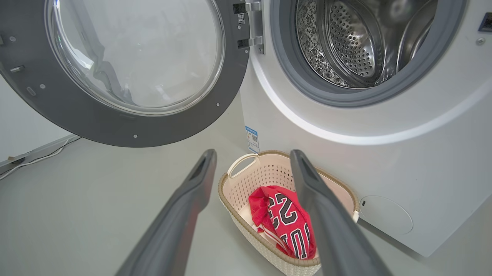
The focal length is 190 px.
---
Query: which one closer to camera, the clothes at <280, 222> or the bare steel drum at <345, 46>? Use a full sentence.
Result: From the camera's viewpoint, the closer of the clothes at <280, 222> and the bare steel drum at <345, 46> is the clothes.
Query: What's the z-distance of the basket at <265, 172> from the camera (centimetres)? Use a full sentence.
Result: The basket at <265, 172> has a depth from the camera of 56.0 centimetres.
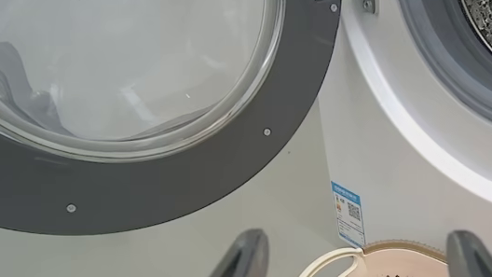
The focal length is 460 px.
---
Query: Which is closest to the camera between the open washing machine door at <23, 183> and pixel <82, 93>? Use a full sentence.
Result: Between the open washing machine door at <23, 183> and pixel <82, 93>, the one closer to the camera is pixel <82, 93>.
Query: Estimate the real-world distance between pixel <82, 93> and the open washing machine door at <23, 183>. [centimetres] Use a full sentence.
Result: The distance separating pixel <82, 93> and the open washing machine door at <23, 183> is roughly 11.8 centimetres.
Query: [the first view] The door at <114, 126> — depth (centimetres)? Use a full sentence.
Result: Seen from the camera, the door at <114, 126> lies at a depth of 36.9 centimetres.
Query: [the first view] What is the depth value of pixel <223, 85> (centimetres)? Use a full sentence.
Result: Relative to the camera, pixel <223, 85> sits at a depth of 44.3 centimetres.
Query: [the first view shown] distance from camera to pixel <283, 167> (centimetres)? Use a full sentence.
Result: Pixel <283, 167> sits 53.4 centimetres from the camera.
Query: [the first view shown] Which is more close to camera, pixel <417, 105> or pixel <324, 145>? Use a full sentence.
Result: Of pixel <417, 105> and pixel <324, 145>, the one in front from the camera's view is pixel <417, 105>.
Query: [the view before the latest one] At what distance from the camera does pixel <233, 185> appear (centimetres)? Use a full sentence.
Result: The camera sees pixel <233, 185> at a depth of 48.9 centimetres.
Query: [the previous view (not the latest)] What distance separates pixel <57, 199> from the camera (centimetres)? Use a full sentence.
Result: The camera is separated from pixel <57, 199> by 66.1 centimetres.
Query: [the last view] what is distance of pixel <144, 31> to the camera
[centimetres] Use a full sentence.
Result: The z-distance from the camera to pixel <144, 31> is 35.0 centimetres.
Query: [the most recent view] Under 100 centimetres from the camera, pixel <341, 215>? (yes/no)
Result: Yes
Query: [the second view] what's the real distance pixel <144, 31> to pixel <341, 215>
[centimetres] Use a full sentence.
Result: The real-world distance between pixel <144, 31> and pixel <341, 215> is approximately 44.3 centimetres.
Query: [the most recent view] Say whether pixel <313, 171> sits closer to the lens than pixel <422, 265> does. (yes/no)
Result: No
